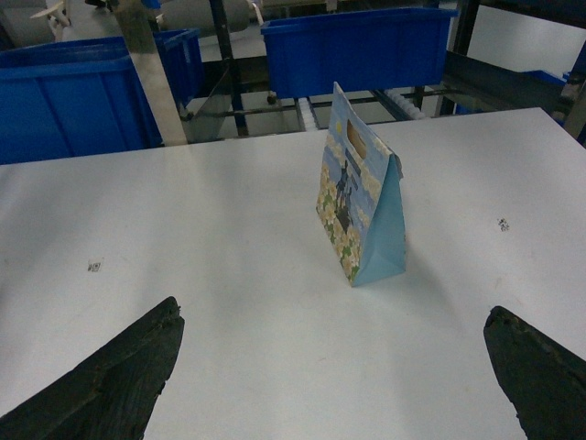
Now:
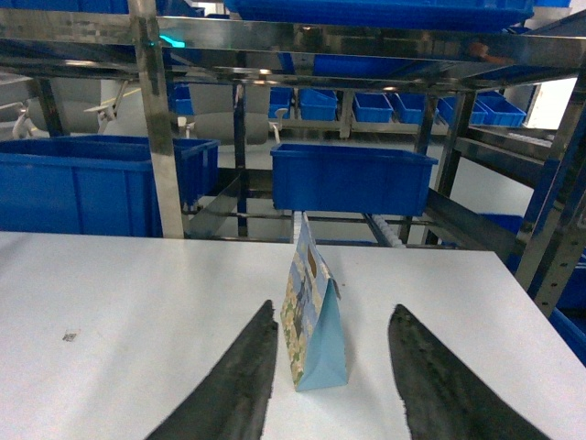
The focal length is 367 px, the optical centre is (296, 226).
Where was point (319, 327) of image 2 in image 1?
[376, 215]
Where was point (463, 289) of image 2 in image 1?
[512, 153]
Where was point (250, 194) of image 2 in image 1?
[243, 89]
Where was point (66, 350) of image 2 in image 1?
[95, 281]
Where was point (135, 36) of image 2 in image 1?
out of view
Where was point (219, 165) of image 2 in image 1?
[203, 59]
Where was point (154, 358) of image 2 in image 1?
[190, 276]
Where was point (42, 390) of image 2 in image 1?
[83, 324]
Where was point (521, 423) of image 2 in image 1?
on the gripper
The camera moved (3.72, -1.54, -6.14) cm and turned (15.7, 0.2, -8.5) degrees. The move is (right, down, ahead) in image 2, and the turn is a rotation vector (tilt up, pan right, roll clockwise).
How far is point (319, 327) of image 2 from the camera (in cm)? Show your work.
Match in image 1: (376, 215)
Lens distortion: small
Corrected for the turn = (376, 215) rotated by (-15.7, -0.2, 8.5) degrees = (371, 329)
Parallax in x = 371 - 319 = 52 px
Pixels from centre = 371 - 296 = 75 px
Depth = (focal length × move right - pixels from centre × move ahead) / parallax = (367 × 3.72 - 75 × (-6.14)) / 52 = (1365.24 - (-460.5)) / 52 = 1825.74 / 52 = 35.1 cm
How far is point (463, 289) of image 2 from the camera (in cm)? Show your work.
Match in image 1: (512, 153)
Lens distortion: small
Corrected for the turn = (512, 153) rotated by (-15.7, -0.2, 8.5) degrees = (510, 287)
Parallax in x = 510 - 463 = 47 px
Pixels from centre = 510 - 296 = 214 px
Depth = (focal length × move right - pixels from centre × move ahead) / parallax = (367 × 3.72 - 214 × (-6.14)) / 47 = (1365.24 - (-1313.96)) / 47 = 2679.2 / 47 = 57.0 cm
